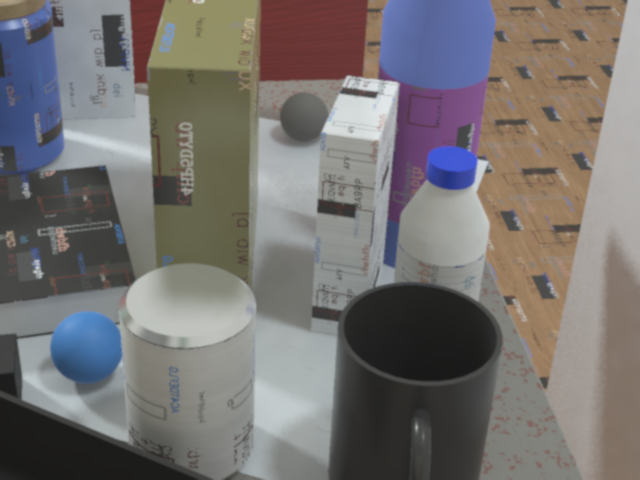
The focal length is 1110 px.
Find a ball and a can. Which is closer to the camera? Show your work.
Ball: pixel (86, 347), depth ≈ 68.0 cm
Can: pixel (190, 367), depth ≈ 58.4 cm
Depths: 58.4 < 68.0
Answer: can
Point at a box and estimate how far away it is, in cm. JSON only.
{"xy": [205, 133], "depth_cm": 66.8}
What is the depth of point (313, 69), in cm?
138.2
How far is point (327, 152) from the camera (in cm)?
68.1
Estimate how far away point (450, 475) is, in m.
0.599
